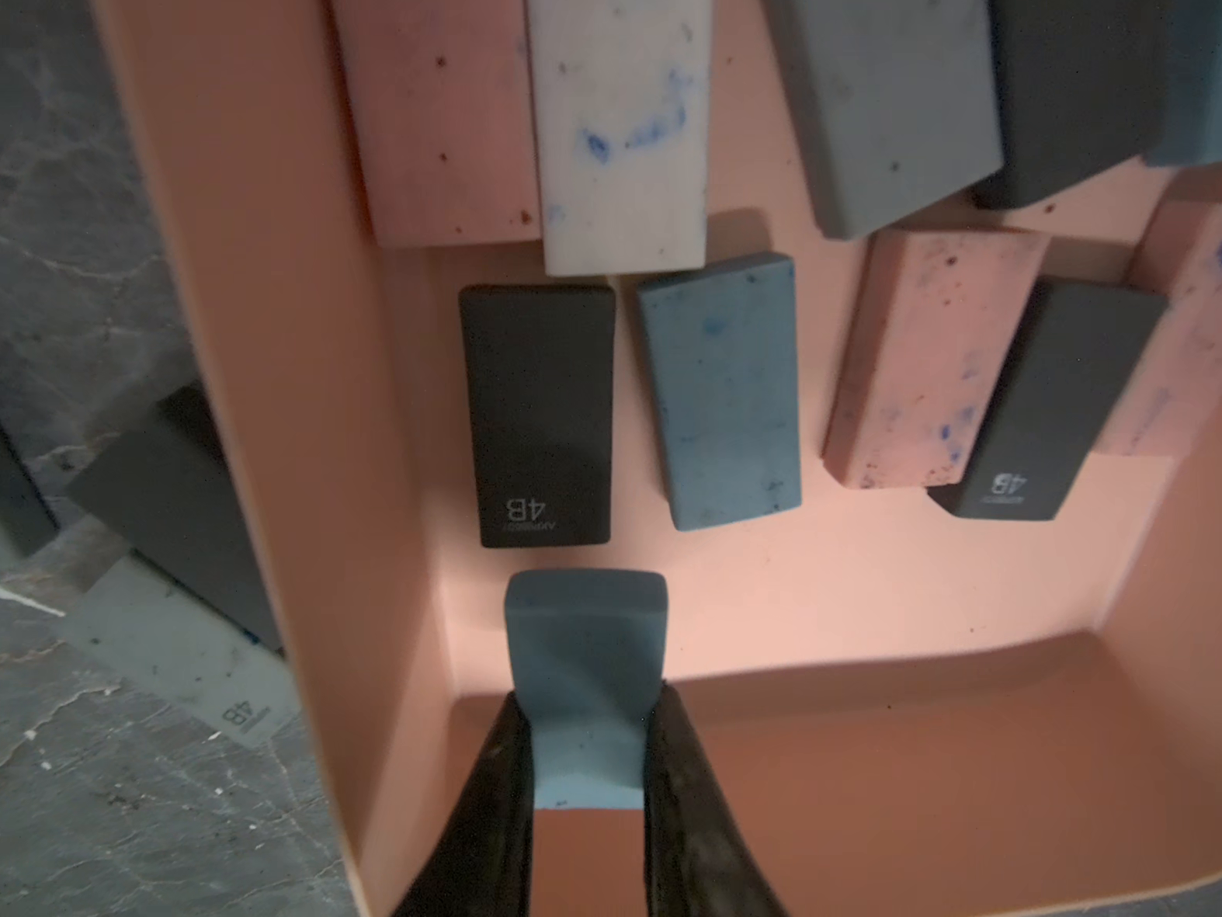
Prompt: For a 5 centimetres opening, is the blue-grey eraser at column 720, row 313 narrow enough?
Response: yes

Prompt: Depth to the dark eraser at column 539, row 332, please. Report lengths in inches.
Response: Roughly 3.3 inches from the viewpoint.

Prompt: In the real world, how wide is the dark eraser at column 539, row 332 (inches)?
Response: Probably around 0.9 inches.

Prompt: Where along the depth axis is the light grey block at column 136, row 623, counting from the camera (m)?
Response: 0.097 metres, roughly.

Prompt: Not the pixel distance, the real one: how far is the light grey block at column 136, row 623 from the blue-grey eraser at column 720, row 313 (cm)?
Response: Estimated: 11.8 centimetres.

